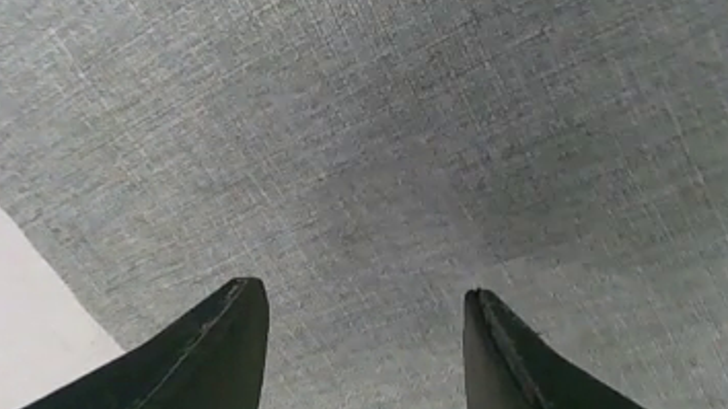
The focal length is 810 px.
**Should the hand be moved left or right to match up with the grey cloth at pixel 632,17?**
Confirmed: right.

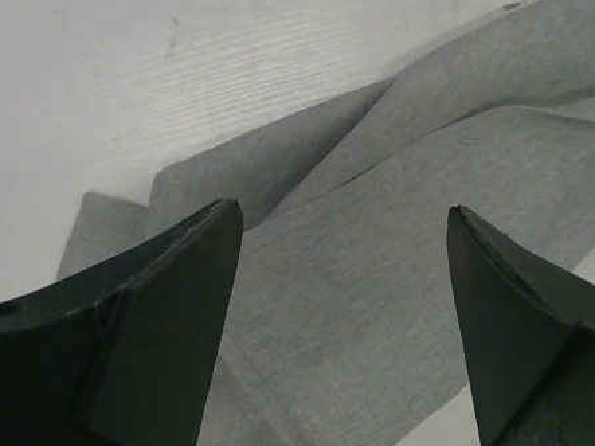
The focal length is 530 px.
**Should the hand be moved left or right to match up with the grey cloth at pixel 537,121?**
Confirmed: right.

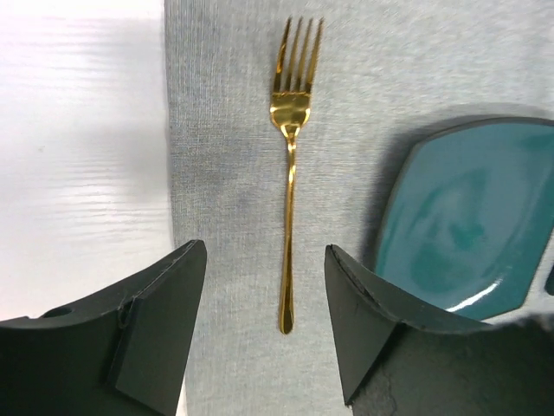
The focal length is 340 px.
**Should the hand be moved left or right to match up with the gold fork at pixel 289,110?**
Confirmed: right.

